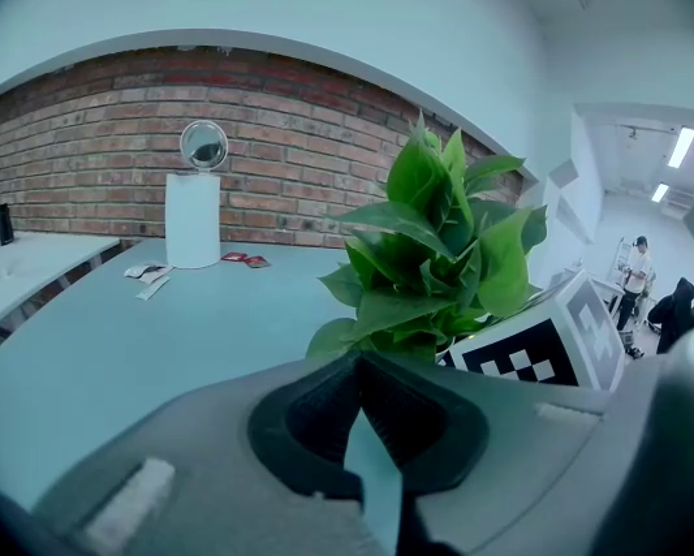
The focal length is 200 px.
- closest between the spot at <422, 369> and the spot at <387, 146>: the spot at <422, 369>
- distance between the spot at <422, 369> and the spot at <251, 244>: 67 cm
- camera depth of the spot at <253, 357>: 22 cm
- the spot at <251, 244> distance to camera: 62 cm
- depth order the spot at <186, 323> vs the spot at <218, 244> - farther: the spot at <218, 244>
- the spot at <218, 244> to the spot at <387, 146> straight line: 68 cm
